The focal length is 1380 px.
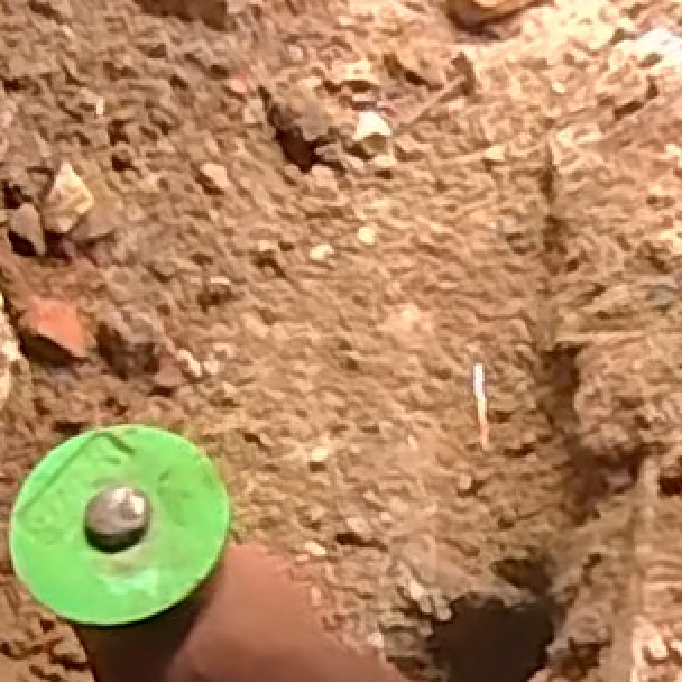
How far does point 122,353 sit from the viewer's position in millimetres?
797

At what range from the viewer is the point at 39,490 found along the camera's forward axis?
49.0 cm

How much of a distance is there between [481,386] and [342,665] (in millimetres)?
385

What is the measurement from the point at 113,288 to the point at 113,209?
0.049 m

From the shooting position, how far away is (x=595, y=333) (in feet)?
2.440

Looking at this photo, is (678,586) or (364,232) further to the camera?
(364,232)

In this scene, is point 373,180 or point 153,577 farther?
point 373,180

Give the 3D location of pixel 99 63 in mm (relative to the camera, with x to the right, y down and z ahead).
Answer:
(-156, -180, 877)

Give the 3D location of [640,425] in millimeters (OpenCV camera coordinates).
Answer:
(147, 41, 697)

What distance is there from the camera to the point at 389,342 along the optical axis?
0.829 metres

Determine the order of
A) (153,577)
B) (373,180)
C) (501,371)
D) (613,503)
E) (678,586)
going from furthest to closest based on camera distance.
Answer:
(373,180)
(501,371)
(613,503)
(678,586)
(153,577)

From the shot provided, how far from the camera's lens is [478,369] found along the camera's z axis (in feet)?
2.652

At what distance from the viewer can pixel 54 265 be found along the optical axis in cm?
80.8

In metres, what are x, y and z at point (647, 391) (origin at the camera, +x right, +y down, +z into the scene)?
(0.151, 0.025, 0.701)

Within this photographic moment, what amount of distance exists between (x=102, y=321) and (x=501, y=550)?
0.260 m

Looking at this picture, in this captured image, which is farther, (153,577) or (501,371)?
(501,371)

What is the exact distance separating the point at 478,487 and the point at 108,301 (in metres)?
0.245

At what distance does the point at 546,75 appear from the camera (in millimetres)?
1003

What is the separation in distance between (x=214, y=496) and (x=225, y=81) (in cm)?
51.8

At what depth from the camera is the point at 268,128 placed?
37.13 inches

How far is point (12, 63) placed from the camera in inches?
32.79

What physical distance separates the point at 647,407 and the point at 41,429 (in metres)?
0.319

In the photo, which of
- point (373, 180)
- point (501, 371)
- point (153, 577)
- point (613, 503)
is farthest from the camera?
point (373, 180)
